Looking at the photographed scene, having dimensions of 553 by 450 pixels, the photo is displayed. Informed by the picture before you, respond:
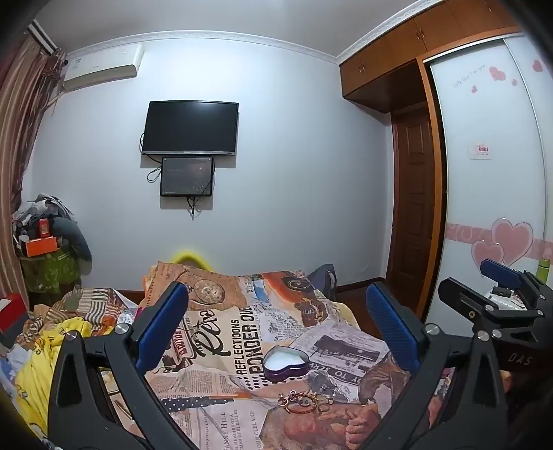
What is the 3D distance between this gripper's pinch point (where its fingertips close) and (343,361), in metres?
0.41

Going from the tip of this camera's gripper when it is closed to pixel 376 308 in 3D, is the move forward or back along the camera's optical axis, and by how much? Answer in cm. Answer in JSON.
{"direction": "back", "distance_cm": 3.5}

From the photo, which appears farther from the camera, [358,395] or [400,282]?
[400,282]

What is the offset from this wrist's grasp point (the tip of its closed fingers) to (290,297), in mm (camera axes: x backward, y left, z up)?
(-768, -58, -290)

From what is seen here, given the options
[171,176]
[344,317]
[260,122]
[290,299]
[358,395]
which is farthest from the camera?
[260,122]

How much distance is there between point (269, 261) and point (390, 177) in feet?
5.42

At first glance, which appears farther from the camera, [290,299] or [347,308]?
[290,299]

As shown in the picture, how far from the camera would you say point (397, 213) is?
209.4 centimetres

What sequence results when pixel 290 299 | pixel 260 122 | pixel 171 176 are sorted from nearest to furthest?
pixel 290 299 < pixel 171 176 < pixel 260 122

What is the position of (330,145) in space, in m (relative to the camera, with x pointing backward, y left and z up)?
(-1.877, -0.503, 0.735)

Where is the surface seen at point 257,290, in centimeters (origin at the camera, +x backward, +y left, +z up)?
(-96.7, 9.4, -31.5)

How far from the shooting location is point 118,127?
1.23m

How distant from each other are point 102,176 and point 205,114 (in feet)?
3.19

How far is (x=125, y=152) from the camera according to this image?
1.29m

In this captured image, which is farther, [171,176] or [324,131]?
[324,131]

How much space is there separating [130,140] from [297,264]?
5.904ft

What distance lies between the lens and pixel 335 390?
309 mm

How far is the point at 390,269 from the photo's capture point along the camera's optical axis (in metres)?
2.17

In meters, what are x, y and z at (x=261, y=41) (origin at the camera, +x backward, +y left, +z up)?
(-1.500, 0.156, 1.768)

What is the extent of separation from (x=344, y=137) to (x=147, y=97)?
6.093 feet

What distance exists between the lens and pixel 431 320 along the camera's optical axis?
1044 millimetres

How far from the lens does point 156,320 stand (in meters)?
0.07

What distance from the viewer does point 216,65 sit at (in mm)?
1431

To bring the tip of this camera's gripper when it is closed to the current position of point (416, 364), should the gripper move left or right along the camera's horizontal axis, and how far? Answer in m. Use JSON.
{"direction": "right", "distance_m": 0.054}

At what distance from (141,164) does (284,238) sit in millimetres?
1337

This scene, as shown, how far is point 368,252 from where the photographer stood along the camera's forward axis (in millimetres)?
2201

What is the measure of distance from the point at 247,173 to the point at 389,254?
1798 millimetres
